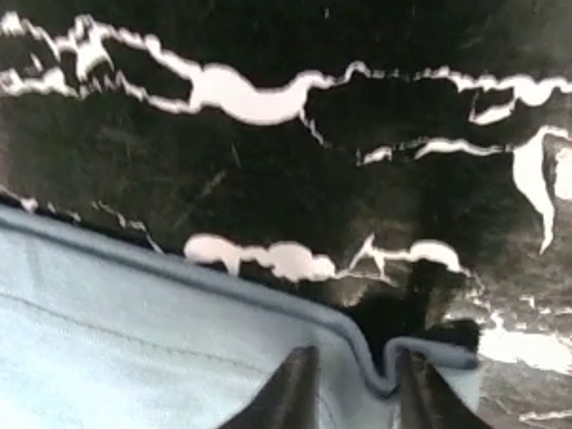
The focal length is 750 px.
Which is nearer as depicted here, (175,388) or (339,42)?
(339,42)

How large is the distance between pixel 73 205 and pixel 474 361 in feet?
0.27

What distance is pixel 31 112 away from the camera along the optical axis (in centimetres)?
13.4

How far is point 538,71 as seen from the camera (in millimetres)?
113

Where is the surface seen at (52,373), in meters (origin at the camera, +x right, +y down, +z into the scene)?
(-0.051, 0.035, 0.167)

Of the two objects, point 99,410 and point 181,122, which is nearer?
point 181,122

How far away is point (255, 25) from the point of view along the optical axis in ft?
0.39

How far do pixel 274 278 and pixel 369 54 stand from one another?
49 mm

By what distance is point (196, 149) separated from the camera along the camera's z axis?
132 mm

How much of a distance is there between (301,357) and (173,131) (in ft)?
0.15

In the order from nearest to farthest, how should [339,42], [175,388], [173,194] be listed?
[339,42] < [173,194] < [175,388]

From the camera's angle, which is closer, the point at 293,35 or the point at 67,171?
the point at 293,35

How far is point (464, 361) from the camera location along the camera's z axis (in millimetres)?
144

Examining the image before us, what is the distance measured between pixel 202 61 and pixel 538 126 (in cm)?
5.5

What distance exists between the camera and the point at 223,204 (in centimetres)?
13.7

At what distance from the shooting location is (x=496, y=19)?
0.11 meters

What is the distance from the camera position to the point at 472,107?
11.8 centimetres

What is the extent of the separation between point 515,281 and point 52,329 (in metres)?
0.10

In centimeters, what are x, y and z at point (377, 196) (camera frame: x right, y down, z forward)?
(1.6, -0.3, 13.0)

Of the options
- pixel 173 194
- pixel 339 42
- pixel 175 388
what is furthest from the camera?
pixel 175 388

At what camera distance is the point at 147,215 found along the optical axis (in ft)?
0.46

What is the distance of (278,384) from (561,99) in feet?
0.21

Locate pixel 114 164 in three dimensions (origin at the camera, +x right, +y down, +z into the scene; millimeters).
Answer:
(-30, -9, 136)
